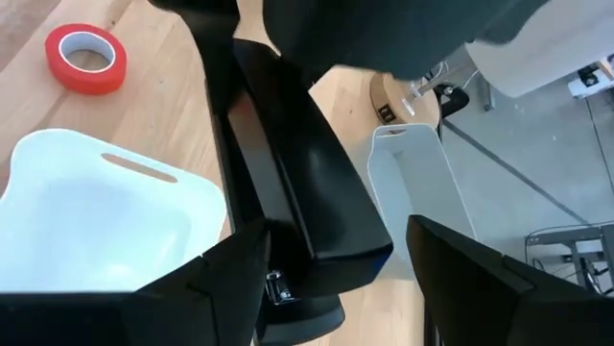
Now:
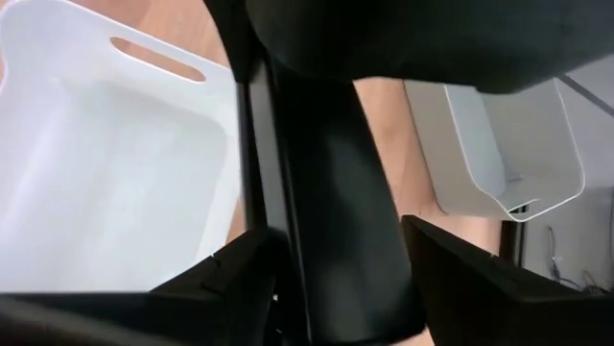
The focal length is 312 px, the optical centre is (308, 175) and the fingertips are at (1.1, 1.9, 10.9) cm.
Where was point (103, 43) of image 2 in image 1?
[94, 157]
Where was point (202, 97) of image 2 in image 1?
[173, 193]
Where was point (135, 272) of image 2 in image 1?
out of view
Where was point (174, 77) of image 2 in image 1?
[149, 178]
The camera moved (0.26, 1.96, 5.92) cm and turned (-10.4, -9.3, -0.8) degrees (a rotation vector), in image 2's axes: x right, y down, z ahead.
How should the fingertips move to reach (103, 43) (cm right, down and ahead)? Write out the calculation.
Match in image 1: (94, 157)
Lens distortion: small
Without the rotation = (94, 157) rotated by (10.4, 9.3, 0.8) degrees = (158, 101)
Shift in y = 101 - 43 = 58 px
Pixels from centre = 101 - 175 = -74 px
Depth = (focal length * move down - pixels from centre * move ahead) / shift = (312 * 1.96 - (-74) * 5.92) / 58 = (611.52 - (-438.08)) / 58 = 1049.6 / 58 = 18.1 cm
Right of the camera ~ -12.1 cm
Down from the camera ~ -7.7 cm
Offset = (right, down, depth) - fingertips = (-12.1, -7.7, 18.1) - (1.1, 1.9, 10.9) = (-13.2, -9.6, 7.2) cm
Would the fingertips close on that exact spot? no
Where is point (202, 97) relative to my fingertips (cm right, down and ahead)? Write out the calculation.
Match in image 1: (173, 193)
Lens distortion: small
Without the rotation = (173, 193) rotated by (10.4, 9.3, 0.8) degrees = (229, 135)
Shift in y = 135 - 97 = 38 px
Pixels from centre = 135 - 175 = -40 px
Depth = (focal length * move down - pixels from centre * move ahead) / shift = (312 * 1.96 - (-40) * 5.92) / 38 = (611.52 - (-236.8)) / 38 = 848.32 / 38 = 22.3 cm
Right of the camera = (x - centre x) * depth / focal length = (202 - 308) * 22.3 / 312 = -7.6 cm
Down from the camera = (y - centre y) * depth / focal length = (97 - 175) * 22.3 / 312 = -5.6 cm
Offset = (right, down, depth) - fingertips = (-7.6, -5.6, 22.3) - (1.1, 1.9, 10.9) = (-8.7, -7.5, 11.4) cm
Would the fingertips close on that exact spot? no
